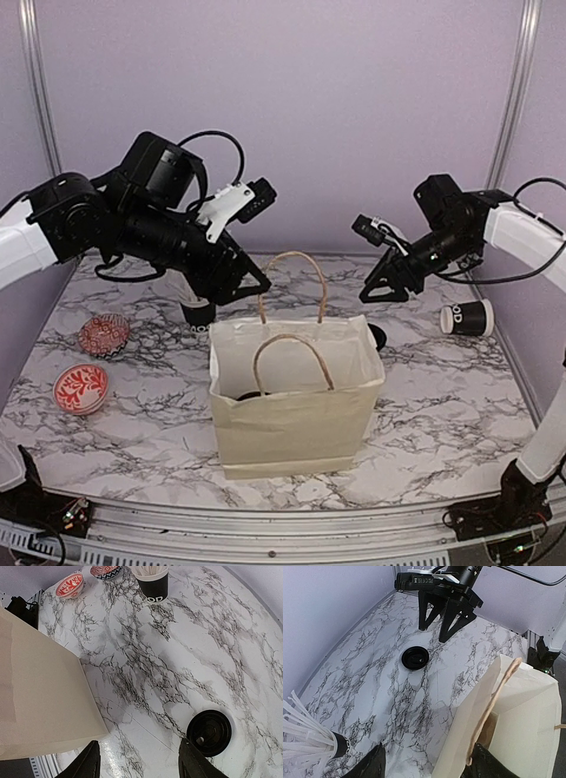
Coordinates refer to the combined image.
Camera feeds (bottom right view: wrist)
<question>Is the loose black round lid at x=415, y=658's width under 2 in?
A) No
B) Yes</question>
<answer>A)</answer>
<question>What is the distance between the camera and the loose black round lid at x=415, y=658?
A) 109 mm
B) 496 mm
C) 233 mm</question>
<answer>B)</answer>
